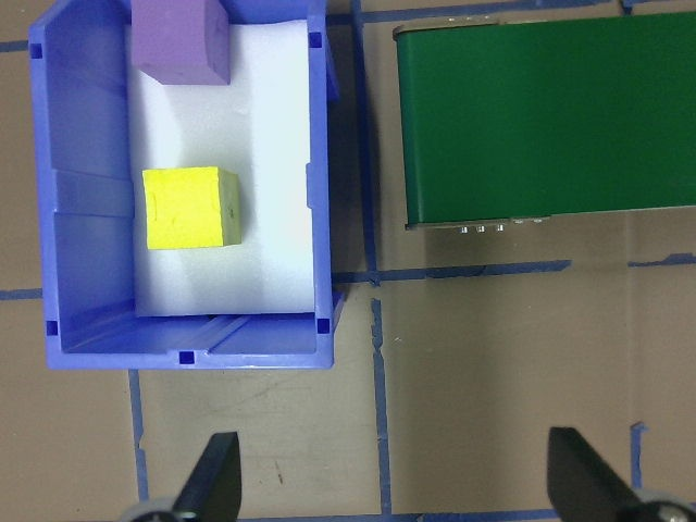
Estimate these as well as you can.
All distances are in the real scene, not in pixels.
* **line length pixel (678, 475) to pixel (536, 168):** 13.2 in.
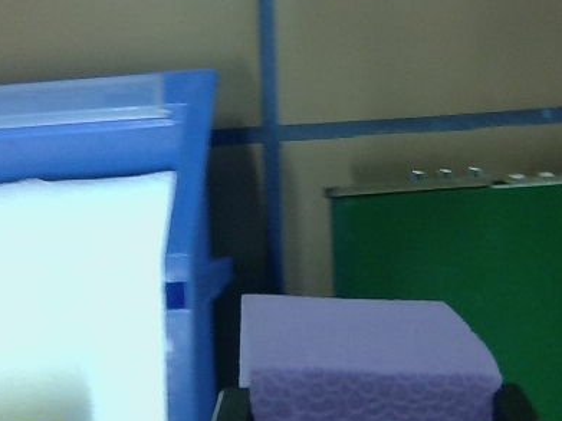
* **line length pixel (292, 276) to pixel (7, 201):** 6.4 in.
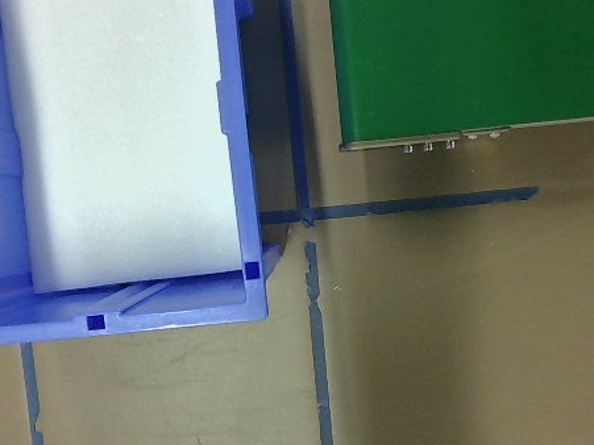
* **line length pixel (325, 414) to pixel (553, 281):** 8.4 in.
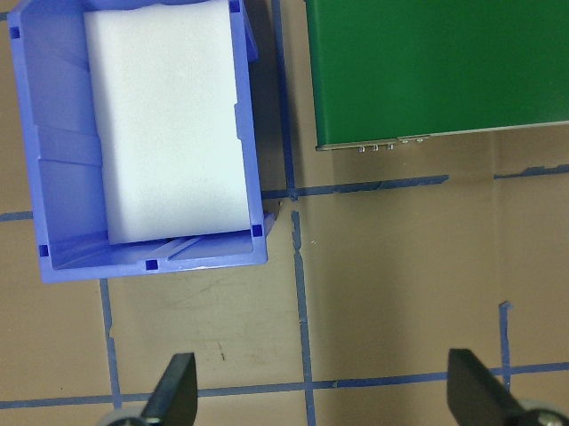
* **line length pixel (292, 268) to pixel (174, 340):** 6.9 in.
